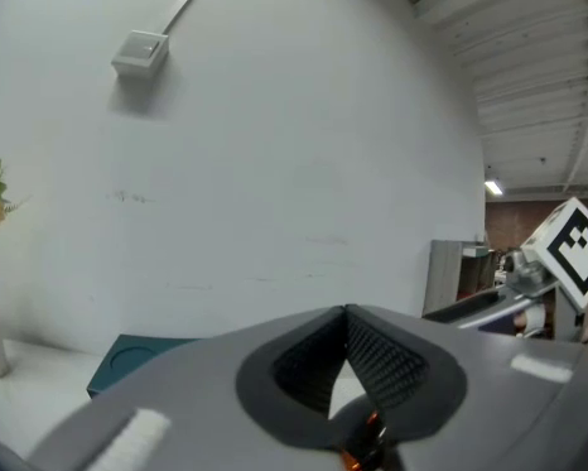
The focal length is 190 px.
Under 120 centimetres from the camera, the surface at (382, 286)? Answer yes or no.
yes
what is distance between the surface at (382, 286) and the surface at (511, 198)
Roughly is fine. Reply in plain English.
My estimate is 489 centimetres.
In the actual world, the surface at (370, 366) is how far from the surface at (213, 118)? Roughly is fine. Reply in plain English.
Around 44 centimetres.
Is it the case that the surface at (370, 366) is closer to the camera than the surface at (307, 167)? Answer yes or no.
yes
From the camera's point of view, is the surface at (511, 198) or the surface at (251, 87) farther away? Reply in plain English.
The surface at (511, 198) is further away.
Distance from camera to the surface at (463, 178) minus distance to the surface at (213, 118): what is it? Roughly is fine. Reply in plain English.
About 44 centimetres further away.
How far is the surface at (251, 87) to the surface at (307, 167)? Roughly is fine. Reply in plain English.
roughly 22 centimetres
